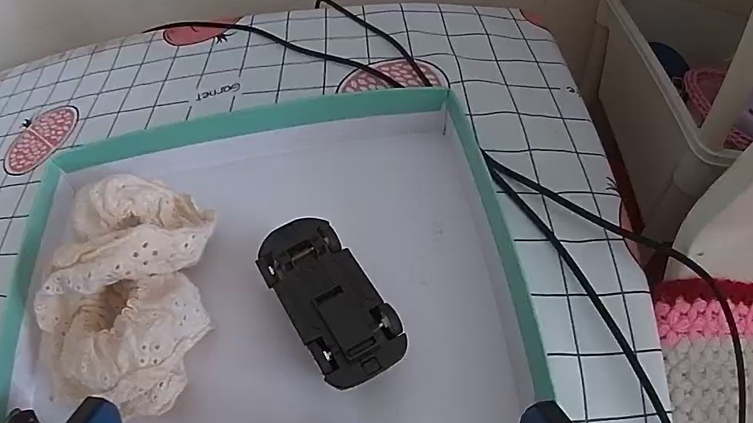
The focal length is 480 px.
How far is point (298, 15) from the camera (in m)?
0.34
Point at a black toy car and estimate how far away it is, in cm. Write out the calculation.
Location: (344, 322)
Endpoints: (291, 323), (366, 277)
Size in pixels = sqrt((366 - 291)**2 + (323 - 277)**2) = 88 px
Physical size ~ 3.4 cm
Distance from the camera = focal length * physical size / size in pixels = 480 * 3.4 / 88 = 18.5 cm
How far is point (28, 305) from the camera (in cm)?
21.3
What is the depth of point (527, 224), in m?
0.22
